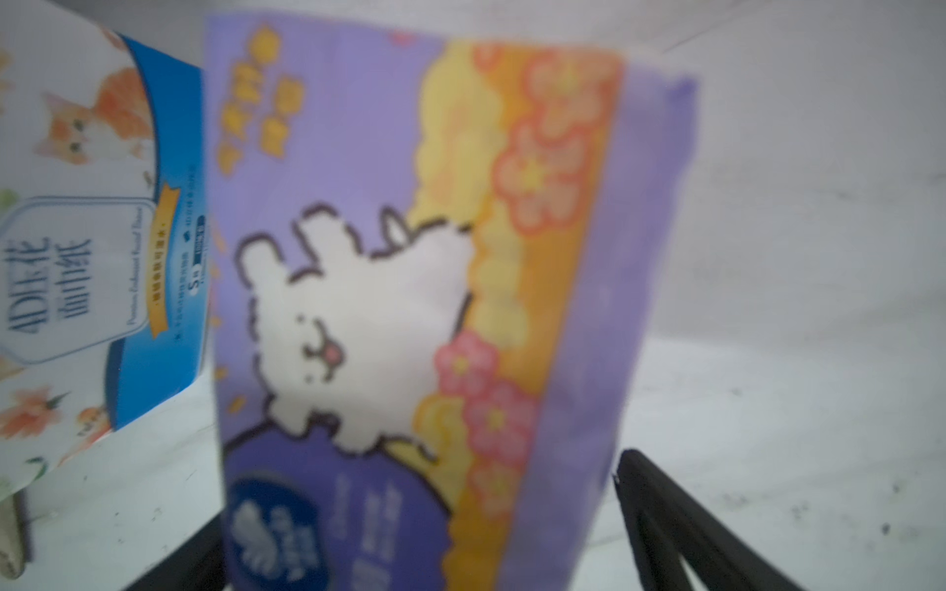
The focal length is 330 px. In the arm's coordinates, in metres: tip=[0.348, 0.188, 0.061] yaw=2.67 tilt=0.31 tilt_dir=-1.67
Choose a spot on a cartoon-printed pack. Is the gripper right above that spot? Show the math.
Cartoon-printed pack: pixel (103, 216)
Where the gripper would land: (477, 387)
Gap right in the picture ~ -0.109 m
Gap up in the picture ~ 0.067 m
Picture right, in the arm's axes = (cos(yaw), sin(yaw)) = (cos(2.67), sin(2.67)) = (-0.891, 0.454)
Picture up, in the arm's axes = (-sin(yaw), cos(yaw)) = (-0.454, -0.891)
Move = gap right * picture right + gap up * picture up = -0.109 * (-0.891, 0.454) + 0.067 * (-0.454, -0.891) = (0.067, -0.109) m
New position = tip + move = (0.348, 0.188) + (0.067, -0.109) = (0.415, 0.079) m
Distance to move = sqrt(0.067**2 + (-0.109)**2) = 0.128 m
Lined up (within 0.02 m)? 0.128 >= 0.02, so no
